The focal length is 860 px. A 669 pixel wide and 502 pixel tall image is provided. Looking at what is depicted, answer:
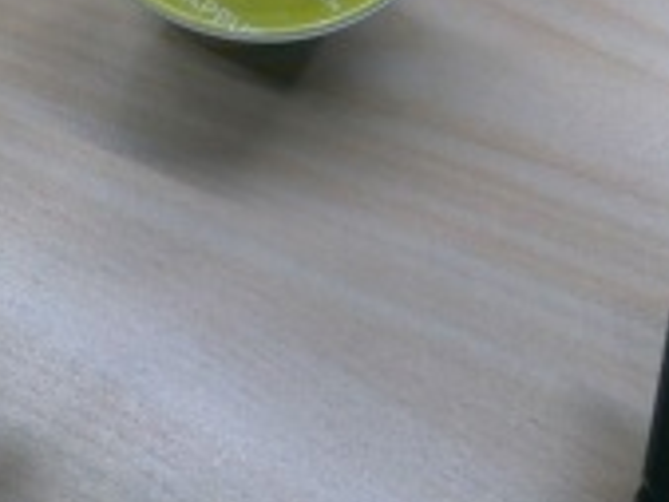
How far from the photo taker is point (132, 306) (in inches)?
4.39

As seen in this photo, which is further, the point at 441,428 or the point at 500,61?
the point at 500,61

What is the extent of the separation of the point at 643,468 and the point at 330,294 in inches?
1.70

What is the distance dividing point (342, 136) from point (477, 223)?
2.4cm

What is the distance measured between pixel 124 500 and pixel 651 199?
84 millimetres

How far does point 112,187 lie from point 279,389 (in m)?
0.039

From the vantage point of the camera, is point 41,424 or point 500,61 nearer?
point 41,424

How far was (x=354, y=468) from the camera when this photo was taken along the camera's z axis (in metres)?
0.103

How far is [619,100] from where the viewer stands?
0.138 metres

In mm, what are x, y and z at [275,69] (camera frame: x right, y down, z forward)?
(-10, -28, 136)

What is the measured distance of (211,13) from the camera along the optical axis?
0.345ft

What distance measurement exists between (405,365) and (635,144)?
0.168 ft

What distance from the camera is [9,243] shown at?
0.115 metres

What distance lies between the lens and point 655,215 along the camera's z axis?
0.127 meters

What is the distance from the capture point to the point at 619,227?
0.125 metres

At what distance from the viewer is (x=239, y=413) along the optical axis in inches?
4.14

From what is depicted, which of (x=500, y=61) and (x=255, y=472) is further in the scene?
(x=500, y=61)

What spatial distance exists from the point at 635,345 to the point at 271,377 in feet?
0.155

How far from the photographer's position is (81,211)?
0.390ft

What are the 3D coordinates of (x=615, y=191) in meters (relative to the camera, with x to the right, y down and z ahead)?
(0.039, -0.008, 0.128)

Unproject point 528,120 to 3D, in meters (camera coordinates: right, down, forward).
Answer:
(0.028, -0.019, 0.134)
